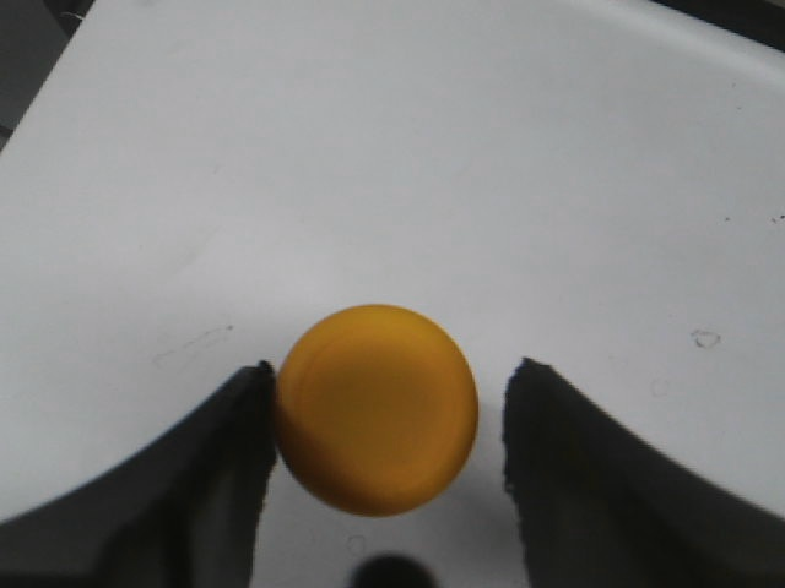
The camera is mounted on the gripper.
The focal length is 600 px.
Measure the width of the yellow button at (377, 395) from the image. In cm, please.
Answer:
3.7 cm
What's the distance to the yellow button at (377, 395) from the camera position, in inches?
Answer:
Looks like 4.3 in.
